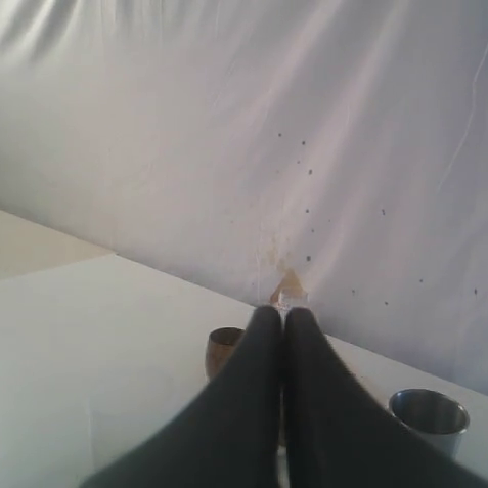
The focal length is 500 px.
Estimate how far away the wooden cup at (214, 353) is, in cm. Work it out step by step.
Actual size ~ 8.2 cm
Edge pixels: (206, 369), (229, 328)
Size in pixels = sqrt((229 - 206)**2 + (369 - 328)**2) = 47 px
Distance = focal length * actual size / size in pixels = 500 * 8.2 / 47 = 87.2 cm
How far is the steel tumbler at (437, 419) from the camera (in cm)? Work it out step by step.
Actual size ~ 8.9 cm
Edge pixels: (396, 392), (462, 435)
Size in pixels = sqrt((462 - 396)**2 + (435 - 392)**2) = 79 px
Distance = focal length * actual size / size in pixels = 500 * 8.9 / 79 = 56.3 cm
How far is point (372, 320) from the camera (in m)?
0.982
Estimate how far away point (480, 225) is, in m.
0.825
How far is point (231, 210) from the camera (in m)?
1.093
